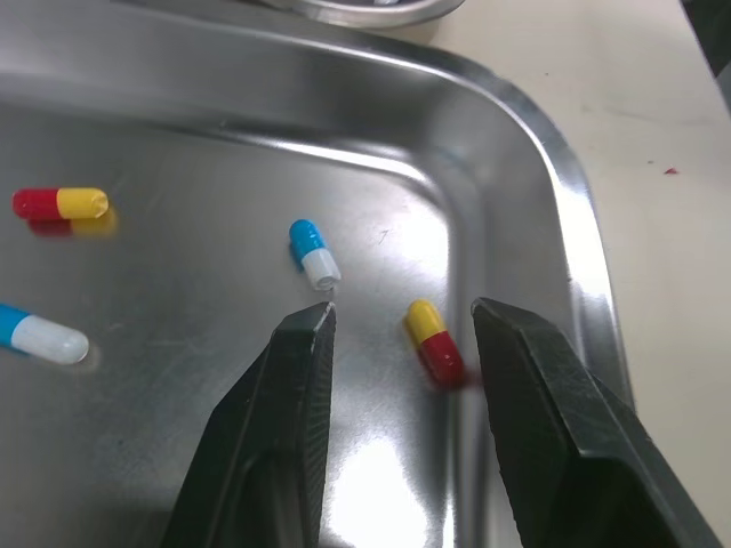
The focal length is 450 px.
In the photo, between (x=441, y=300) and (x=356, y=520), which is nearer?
(x=356, y=520)

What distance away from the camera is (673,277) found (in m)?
0.13

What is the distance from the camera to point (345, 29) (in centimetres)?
12.9

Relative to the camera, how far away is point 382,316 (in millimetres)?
112

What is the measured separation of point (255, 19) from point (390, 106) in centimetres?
4.5

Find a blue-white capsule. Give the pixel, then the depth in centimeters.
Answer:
[314, 252], 11.3 centimeters

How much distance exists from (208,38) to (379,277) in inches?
3.27

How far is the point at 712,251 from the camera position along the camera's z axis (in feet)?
0.46

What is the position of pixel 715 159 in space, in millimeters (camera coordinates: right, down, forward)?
(130, -43, 165)

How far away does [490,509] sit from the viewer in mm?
88

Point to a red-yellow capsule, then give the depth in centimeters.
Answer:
[434, 340], 10.7 centimeters

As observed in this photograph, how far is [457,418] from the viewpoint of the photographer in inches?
3.99

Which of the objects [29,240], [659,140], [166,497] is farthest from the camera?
[659,140]

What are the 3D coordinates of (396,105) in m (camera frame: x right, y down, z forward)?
(0.009, -0.050, 0.131)

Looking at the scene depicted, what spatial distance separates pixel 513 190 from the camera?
11.8cm

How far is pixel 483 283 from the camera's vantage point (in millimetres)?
117

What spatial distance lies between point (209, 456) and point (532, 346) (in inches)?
2.02

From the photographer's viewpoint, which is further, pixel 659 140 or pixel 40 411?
pixel 659 140

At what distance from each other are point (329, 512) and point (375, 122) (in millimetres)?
103
